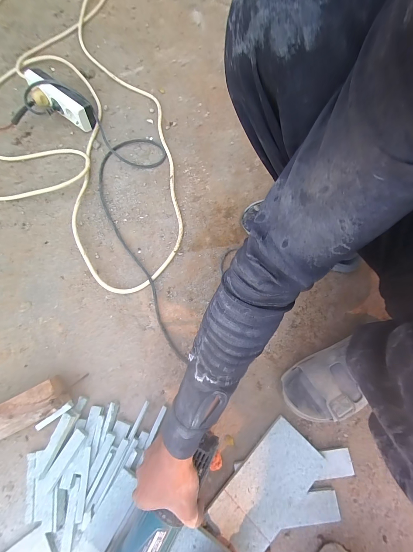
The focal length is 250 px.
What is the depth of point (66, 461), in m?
0.409
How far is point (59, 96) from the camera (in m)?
0.595
